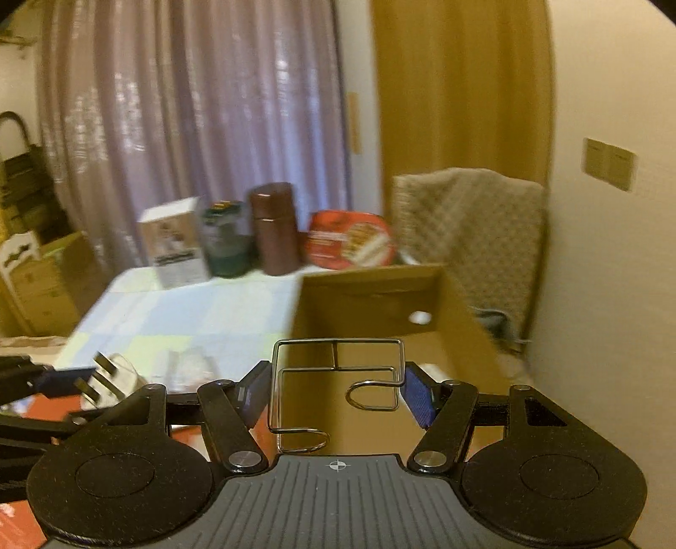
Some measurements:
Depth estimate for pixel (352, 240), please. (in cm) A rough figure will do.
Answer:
66 centimeters.
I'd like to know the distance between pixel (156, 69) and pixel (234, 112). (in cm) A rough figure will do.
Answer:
51 centimeters.
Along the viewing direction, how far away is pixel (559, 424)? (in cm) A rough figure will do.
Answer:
6 centimeters.
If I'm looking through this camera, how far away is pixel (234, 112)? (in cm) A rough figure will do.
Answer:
128 centimeters.
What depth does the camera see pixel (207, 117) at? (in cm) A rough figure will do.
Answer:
126 centimeters.
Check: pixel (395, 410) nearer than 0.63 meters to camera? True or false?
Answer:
True.
